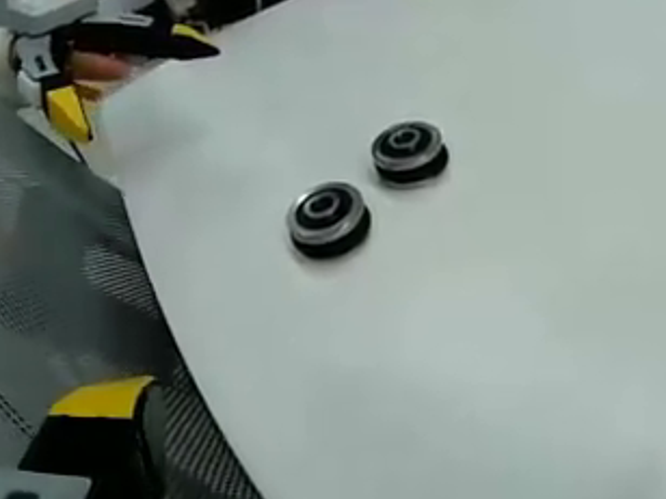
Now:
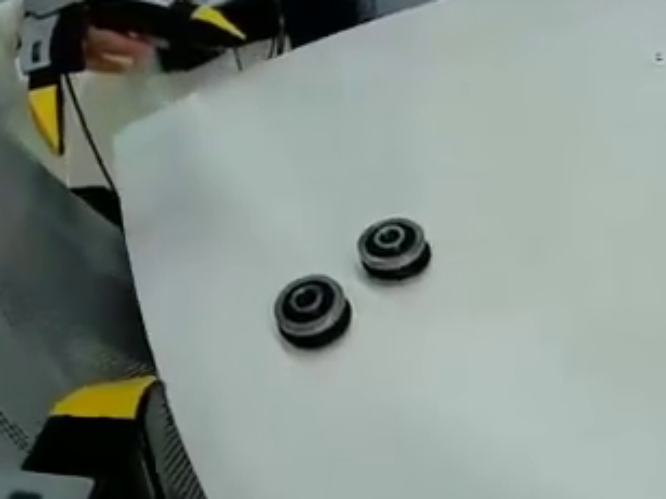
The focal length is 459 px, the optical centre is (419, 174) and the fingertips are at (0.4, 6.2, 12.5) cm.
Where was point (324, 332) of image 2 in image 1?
[341, 239]
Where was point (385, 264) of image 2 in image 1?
[401, 165]
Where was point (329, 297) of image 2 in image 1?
[346, 202]
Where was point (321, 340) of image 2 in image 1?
[337, 248]
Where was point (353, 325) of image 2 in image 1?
[372, 230]
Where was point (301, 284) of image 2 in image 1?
[315, 192]
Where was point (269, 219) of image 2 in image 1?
[268, 153]
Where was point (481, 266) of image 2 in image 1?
[494, 173]
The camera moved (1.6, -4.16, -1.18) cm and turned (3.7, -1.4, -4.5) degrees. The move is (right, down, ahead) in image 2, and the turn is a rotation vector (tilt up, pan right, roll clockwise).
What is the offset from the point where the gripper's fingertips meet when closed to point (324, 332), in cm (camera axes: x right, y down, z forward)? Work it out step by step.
Match in image 1: (341, 239)
Lens distortion: too large to triangulate
Depth ≈ 23.2 cm
Right of the camera ≈ -5.1 cm
Down from the camera ≈ 8.5 cm
Offset = (right, down, depth) - fingertips = (-5.1, 8.5, 23.2) - (0.4, 6.2, 12.5) = (-5.5, 2.3, 10.7) cm
Would closing now pinch that exact spot? no
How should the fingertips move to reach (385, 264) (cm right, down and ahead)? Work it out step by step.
Match in image 1: (401, 165)
Lens distortion: small
With the camera's turn undone = (401, 165) rotated by (-3.7, 1.4, 4.5) degrees = (412, 194)
Parallax in y = 194 - 264 = -70 px
Pixels from centre = 194 - 174 = 20 px
Depth = (focal length · move down - pixels from centre · move ahead) / parallax = (459 · (-4.16) - 20 · (-1.18)) / (-70) = (-1909.44 - (-23.6)) / (-70) = -1885.84 / (-70) = 26.9 cm
Right of the camera = (x - centre x) · depth / focal length = (385 - 419) · 26.9 / 459 = -2.0 cm
Down from the camera = (y - centre y) · depth / focal length = (264 - 174) · 26.9 / 459 = 5.3 cm
Offset = (right, down, depth) - fingertips = (-2.0, 5.3, 26.9) - (0.4, 6.2, 12.5) = (-2.4, -0.9, 14.4) cm
Would closing now pinch that exact spot? no
